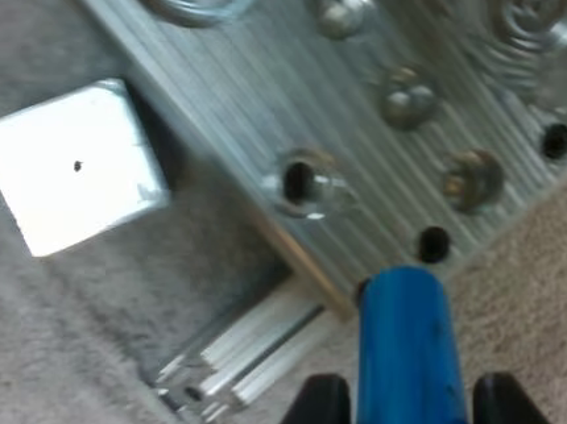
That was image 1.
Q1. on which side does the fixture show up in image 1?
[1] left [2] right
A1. 2

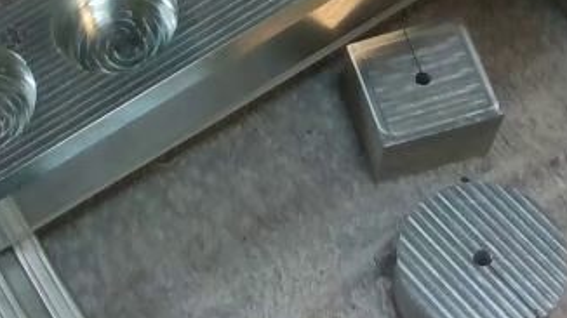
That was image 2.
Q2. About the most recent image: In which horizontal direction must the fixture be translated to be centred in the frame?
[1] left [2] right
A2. 2

